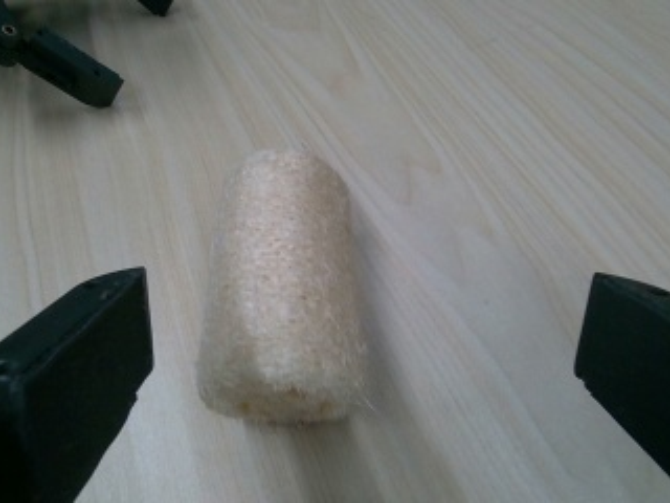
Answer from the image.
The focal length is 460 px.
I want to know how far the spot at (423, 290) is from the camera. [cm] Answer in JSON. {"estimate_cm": 17.5}
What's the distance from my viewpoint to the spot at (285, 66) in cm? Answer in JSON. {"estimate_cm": 24.5}
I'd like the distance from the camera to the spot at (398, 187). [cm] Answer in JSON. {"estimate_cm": 20.1}
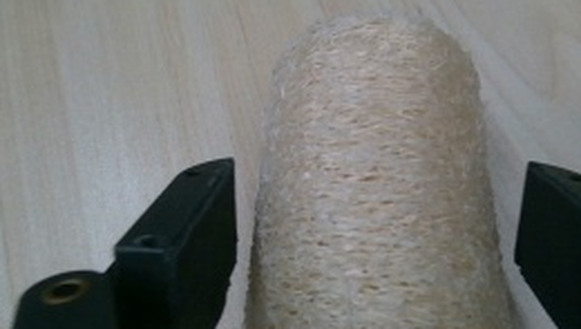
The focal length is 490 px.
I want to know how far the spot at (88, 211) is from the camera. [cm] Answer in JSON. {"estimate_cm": 13.6}
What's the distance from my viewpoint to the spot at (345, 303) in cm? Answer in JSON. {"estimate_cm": 7.1}
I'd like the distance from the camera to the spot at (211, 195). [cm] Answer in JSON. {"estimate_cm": 8.2}
